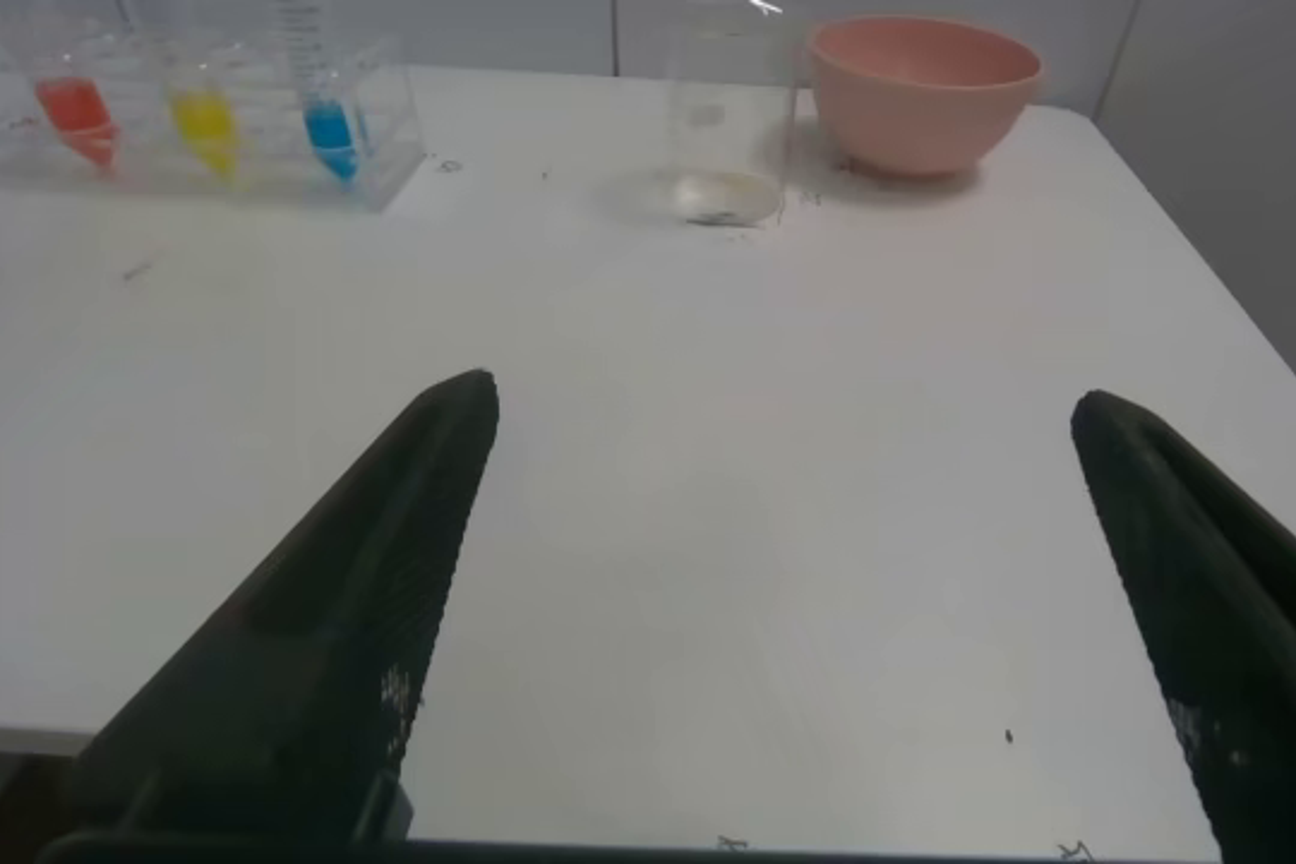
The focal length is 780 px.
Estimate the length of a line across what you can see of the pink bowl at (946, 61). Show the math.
Actual span: about 12.6 cm
Edge pixels: (817, 97), (1030, 97)
Span in pixels = 1030 - 817 = 213 px
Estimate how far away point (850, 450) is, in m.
0.318
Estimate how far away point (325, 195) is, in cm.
46.2
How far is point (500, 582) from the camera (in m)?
0.262
